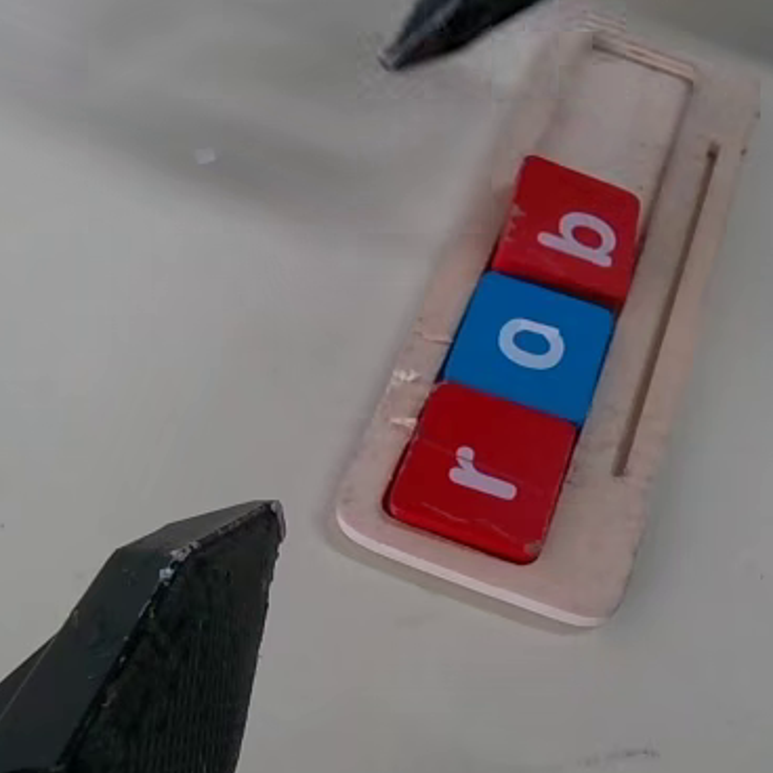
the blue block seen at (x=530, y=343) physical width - 30 mm
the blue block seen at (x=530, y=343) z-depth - 171 mm
